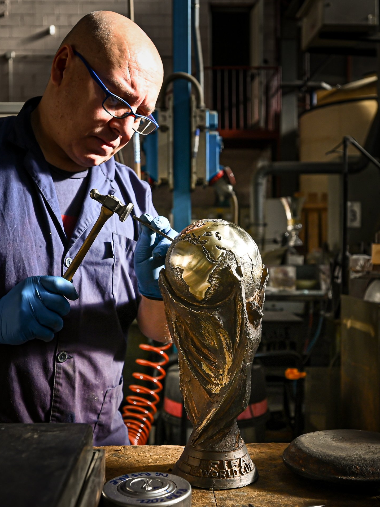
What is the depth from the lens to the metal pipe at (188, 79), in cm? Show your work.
Opposite edges: (159, 92), (203, 91)
Actual size across the view ≈ 22.6 cm
Size in the image = √((203 - 159)² + (92 - 91)²) = 44 px
Focal length ≈ 530 px
Depth = focal length · actual size / size in the image = 530 · 22.6 / 44 = 272.2 cm
